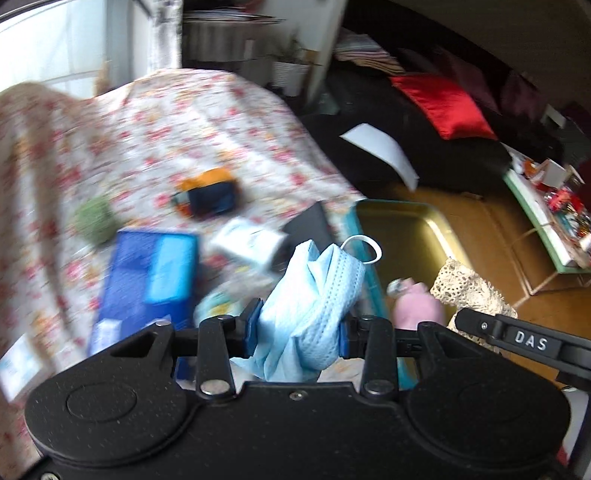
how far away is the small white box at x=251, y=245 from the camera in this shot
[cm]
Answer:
30
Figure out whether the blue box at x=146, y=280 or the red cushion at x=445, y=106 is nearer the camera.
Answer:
blue box
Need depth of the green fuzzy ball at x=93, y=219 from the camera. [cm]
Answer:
26
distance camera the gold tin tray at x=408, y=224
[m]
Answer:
0.45
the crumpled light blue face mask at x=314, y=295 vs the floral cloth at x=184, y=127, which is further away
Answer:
floral cloth
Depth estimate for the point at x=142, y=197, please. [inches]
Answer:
14
